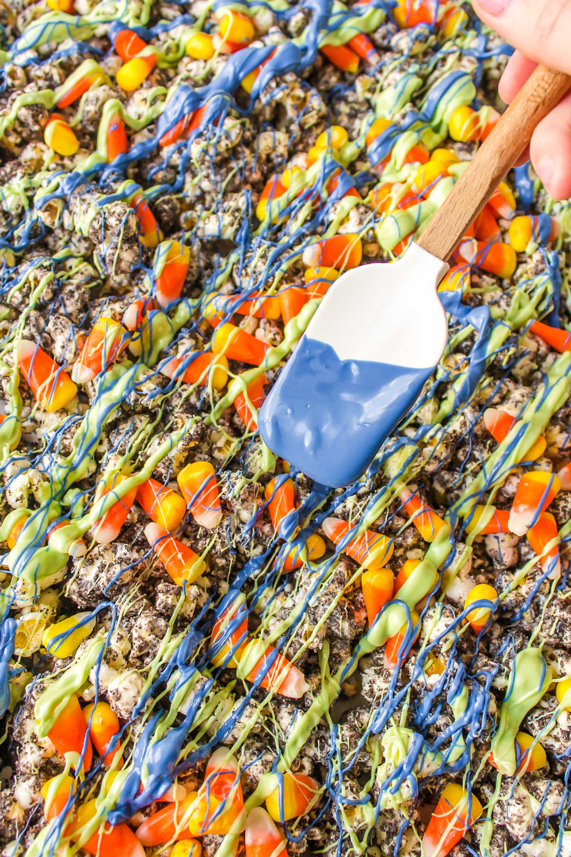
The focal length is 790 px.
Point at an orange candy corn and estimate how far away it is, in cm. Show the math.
Location: (71, 732)
Edges: (69, 697), (84, 770)
Size in the image = √((84 − 69)² + (770 − 697)²) = 75 px
Actual size ≈ 2.1 cm
Depth = focal length × actual size / size in the image = 790 × 2.1 / 75 = 22.1 cm
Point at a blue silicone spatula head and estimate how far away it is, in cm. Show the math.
Location: (358, 368)
Edges: (296, 465), (428, 253)
Size in the image = √((428 − 296)² + (465 − 253)²) = 250 px
Actual size ≈ 6.9 cm
Depth = focal length × actual size / size in the image = 790 × 6.9 / 250 = 21.8 cm
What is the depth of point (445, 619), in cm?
23.1
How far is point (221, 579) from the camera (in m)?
0.241
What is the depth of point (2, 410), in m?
0.258
